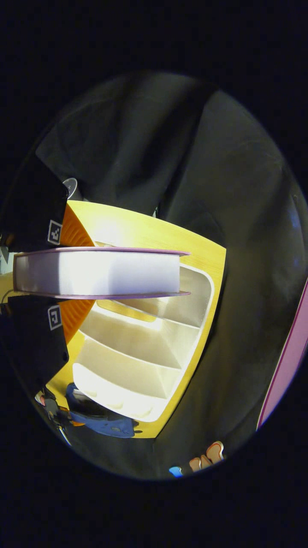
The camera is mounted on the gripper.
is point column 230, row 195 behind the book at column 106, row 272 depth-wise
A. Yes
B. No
A
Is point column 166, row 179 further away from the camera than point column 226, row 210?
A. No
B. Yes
B
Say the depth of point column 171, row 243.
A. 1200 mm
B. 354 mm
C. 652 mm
B
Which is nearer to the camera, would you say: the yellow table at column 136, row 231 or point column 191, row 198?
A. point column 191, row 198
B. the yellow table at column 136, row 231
B
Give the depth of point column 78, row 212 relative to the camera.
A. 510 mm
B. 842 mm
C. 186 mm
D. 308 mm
D
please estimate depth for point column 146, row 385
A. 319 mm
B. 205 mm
B
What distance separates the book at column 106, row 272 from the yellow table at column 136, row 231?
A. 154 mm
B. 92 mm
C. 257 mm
C
